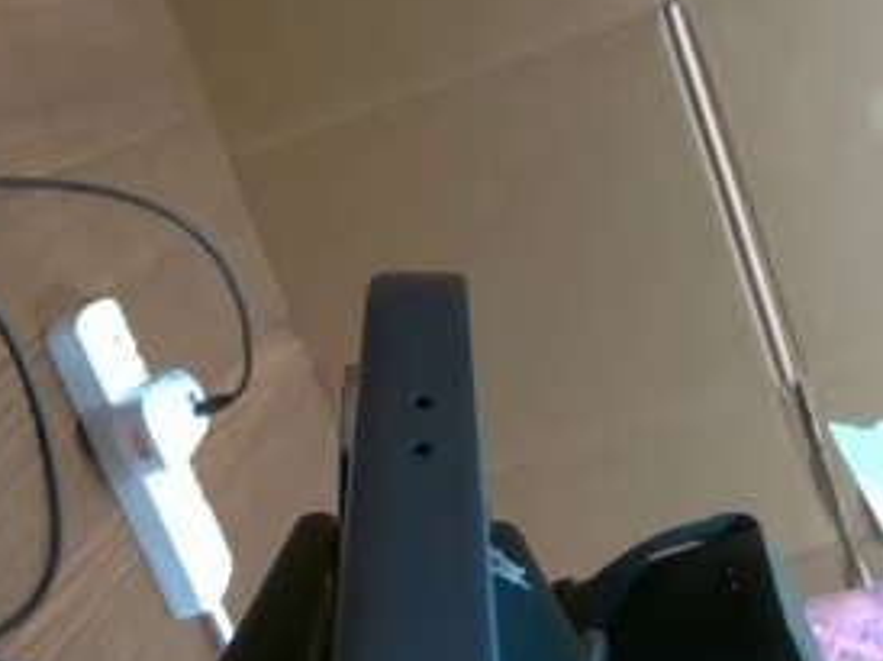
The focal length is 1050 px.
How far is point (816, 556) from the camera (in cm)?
101.2
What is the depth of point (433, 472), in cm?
8.6
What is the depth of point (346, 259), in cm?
101.7
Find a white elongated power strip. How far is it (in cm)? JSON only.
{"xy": [146, 430], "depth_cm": 61.8}
